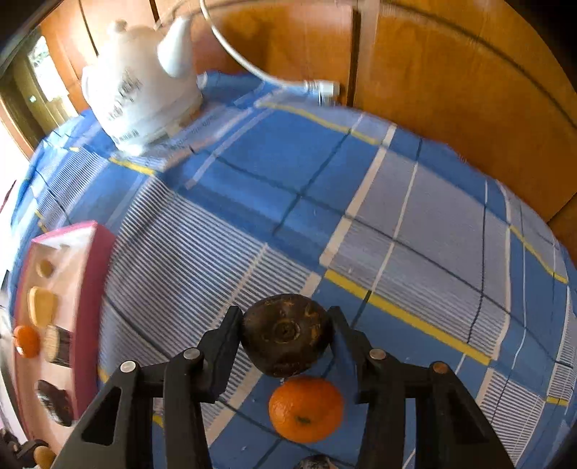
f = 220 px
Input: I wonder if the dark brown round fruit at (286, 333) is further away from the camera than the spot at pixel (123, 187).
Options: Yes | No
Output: No
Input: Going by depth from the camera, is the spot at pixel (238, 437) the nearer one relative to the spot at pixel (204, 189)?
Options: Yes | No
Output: Yes
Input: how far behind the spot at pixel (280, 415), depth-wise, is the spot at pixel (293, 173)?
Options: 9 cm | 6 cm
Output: 9 cm
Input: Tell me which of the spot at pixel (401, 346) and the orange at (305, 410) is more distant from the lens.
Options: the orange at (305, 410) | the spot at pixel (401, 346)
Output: the spot at pixel (401, 346)
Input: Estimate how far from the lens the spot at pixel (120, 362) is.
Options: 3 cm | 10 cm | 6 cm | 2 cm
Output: 10 cm
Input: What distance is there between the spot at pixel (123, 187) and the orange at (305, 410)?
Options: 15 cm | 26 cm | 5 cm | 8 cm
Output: 26 cm
